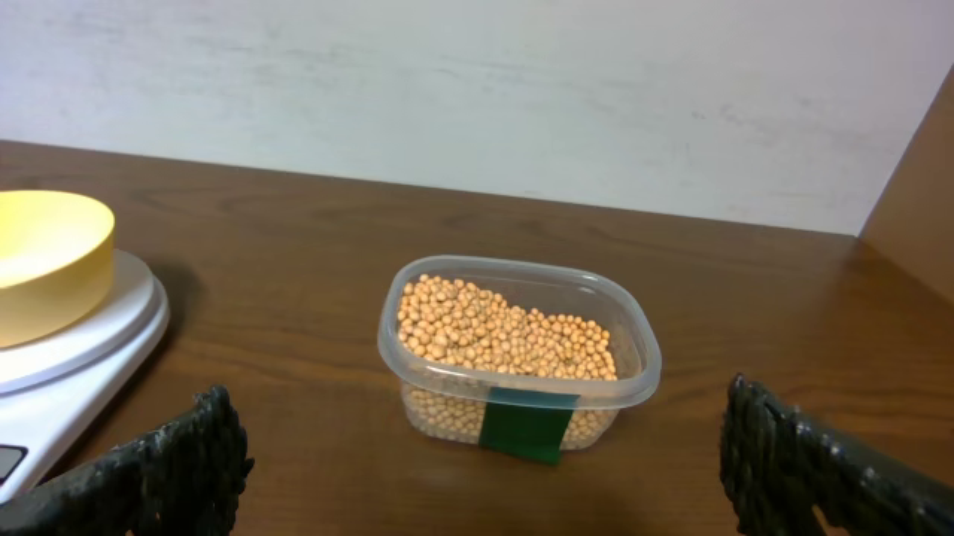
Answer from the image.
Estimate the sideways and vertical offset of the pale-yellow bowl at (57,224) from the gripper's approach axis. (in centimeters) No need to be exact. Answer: The gripper should go 27 cm to the left and 3 cm down.
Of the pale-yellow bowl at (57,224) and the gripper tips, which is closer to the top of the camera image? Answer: The pale-yellow bowl at (57,224) is nearer the top of the camera image than the gripper tips.
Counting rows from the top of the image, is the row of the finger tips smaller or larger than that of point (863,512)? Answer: The row number is smaller for the finger tips.
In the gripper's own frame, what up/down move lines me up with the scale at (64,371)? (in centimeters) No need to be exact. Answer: For the arm to point straight at the scale at (64,371), its up/down shift in the gripper's frame is 9 cm down.
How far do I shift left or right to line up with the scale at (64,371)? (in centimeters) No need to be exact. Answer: Maybe 23 cm to the left.
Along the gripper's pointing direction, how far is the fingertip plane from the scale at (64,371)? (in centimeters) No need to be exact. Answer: Roughly 14 cm.
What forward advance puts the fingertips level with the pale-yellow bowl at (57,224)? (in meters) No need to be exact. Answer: Around 0.22 m forward.
